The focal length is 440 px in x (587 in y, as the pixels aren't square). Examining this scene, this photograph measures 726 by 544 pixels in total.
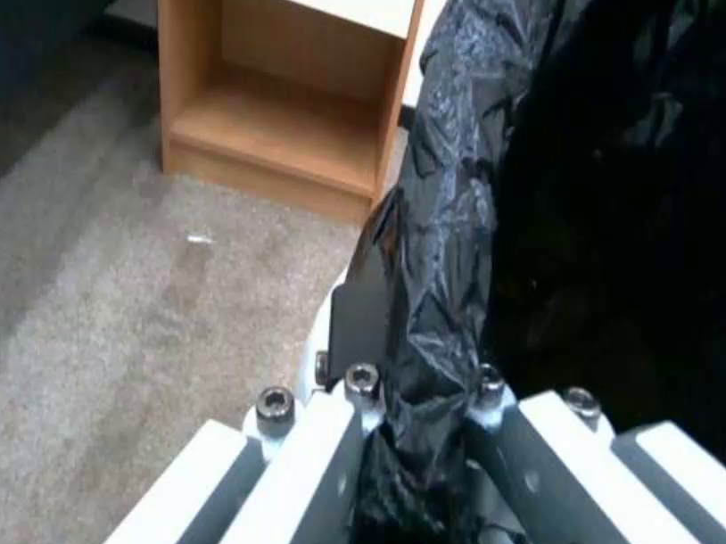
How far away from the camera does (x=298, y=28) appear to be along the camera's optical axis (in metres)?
0.930

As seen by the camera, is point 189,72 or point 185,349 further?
point 189,72

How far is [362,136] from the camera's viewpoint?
0.889 metres

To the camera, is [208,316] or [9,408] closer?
[9,408]

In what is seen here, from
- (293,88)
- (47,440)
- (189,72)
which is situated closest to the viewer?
(47,440)

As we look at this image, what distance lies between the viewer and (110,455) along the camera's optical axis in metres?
0.461

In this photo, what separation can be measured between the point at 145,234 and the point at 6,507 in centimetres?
34.2

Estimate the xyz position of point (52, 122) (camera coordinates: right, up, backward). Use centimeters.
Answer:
(-57.0, 20.6, -78.3)

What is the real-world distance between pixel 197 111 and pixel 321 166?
24.5 centimetres

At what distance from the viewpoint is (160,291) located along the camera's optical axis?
61.2cm

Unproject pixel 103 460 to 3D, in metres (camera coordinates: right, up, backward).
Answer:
(-0.276, -0.151, -0.455)

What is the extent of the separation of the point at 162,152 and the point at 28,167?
0.206 metres

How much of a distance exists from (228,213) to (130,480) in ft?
1.268

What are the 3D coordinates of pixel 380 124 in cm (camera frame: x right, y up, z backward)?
(3.4, 22.3, -88.1)

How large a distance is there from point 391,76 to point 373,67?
0.156 m

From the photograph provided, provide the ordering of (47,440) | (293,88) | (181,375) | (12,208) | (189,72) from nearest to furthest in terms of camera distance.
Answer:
1. (47,440)
2. (181,375)
3. (12,208)
4. (189,72)
5. (293,88)

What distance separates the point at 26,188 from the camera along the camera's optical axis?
0.667m

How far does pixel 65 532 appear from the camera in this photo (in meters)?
0.407

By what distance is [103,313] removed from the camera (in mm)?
565

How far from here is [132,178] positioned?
0.745m

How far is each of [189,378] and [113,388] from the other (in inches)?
3.34

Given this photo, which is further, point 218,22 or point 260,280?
point 218,22

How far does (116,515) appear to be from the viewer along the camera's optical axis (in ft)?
1.405
